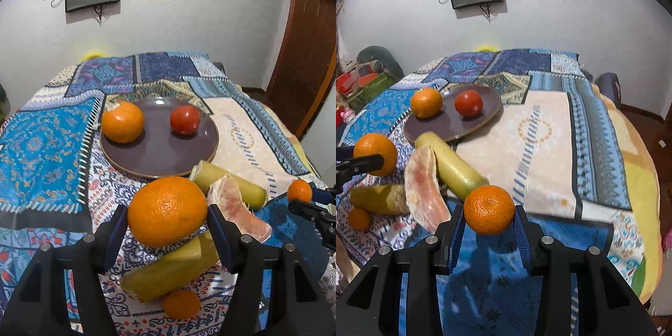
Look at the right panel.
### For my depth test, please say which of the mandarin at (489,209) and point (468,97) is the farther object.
Point (468,97).

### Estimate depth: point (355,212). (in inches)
5.2 inches.

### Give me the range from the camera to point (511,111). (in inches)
11.0 inches.

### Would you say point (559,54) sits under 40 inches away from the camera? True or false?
True.

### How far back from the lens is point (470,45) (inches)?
41.1 inches.

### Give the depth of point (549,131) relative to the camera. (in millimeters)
242 millimeters.

